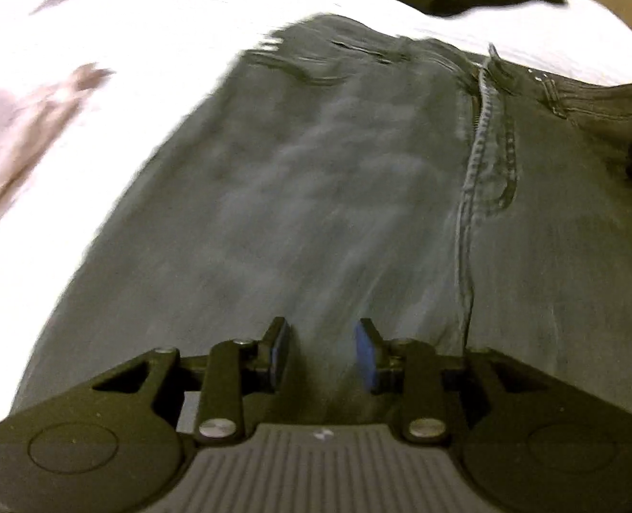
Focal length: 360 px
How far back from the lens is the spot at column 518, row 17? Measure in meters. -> 0.288 m from the camera.
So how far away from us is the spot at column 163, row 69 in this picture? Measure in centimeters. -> I'd estimate 27.2 cm.
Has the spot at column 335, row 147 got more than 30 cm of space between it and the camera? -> no
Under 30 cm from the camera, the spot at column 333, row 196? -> yes
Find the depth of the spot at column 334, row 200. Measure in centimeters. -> That's 19.6 cm.
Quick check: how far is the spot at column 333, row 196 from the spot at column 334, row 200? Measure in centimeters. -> Just about 0.3 cm.
